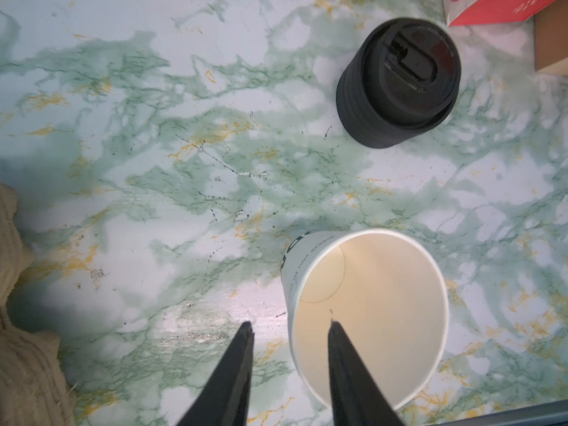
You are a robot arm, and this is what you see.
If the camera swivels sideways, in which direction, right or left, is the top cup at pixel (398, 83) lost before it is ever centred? left
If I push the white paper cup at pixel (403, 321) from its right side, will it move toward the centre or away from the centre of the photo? toward the centre
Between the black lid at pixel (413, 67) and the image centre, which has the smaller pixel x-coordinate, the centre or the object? the centre
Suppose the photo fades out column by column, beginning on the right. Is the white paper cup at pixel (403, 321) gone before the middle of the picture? yes
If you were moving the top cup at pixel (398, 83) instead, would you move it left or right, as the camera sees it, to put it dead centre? left
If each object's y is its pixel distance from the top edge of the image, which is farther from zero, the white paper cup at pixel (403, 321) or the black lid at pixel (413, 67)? the white paper cup
